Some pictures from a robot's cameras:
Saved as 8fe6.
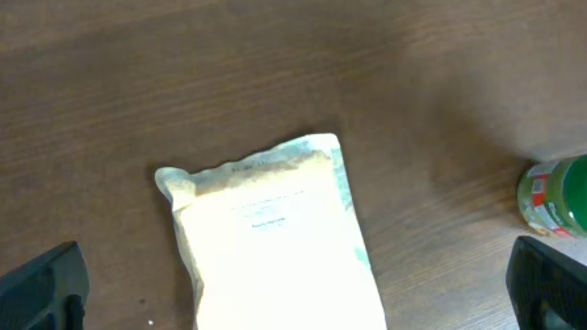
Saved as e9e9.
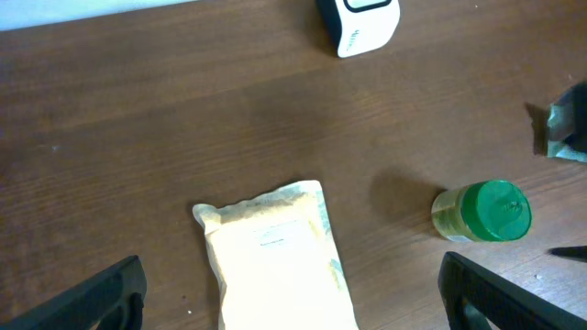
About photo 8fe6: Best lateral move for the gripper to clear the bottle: left.
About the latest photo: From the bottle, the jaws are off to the left as seen in the photo.
